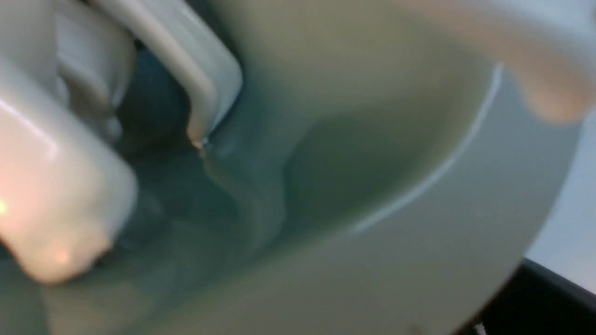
* **range to the surface at (548, 224) (millimetres):** 130
* **viewer distance to the surface at (567, 274) (millimetres):** 133
* **the surface at (562, 265) depth value (millimetres):** 132
* **the surface at (573, 181) z distance from camera (millimetres):** 134
* **3D dist the surface at (548, 224) to the surface at (579, 164) (millimetres):** 23
